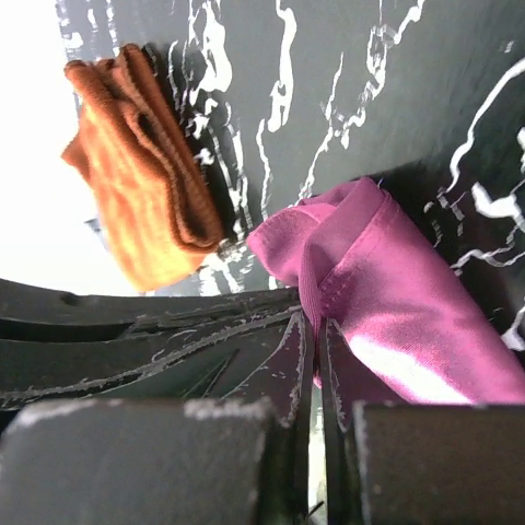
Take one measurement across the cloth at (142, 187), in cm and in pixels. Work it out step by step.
True span ≈ 14.9 cm
Endpoints: (84, 63), (185, 276)
Span in the image = √((185 − 84)² + (276 − 63)²) = 236 px
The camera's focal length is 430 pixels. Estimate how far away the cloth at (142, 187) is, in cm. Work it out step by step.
Depth = focal length × true span ÷ span in the image = 430 × 14.9 ÷ 236 = 27.1 cm
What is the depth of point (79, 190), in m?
0.533
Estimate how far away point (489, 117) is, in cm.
12.9
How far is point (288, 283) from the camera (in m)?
0.177
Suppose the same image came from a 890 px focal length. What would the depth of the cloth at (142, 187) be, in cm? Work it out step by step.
Depth = focal length × true span ÷ span in the image = 890 × 14.9 ÷ 236 = 56.2 cm
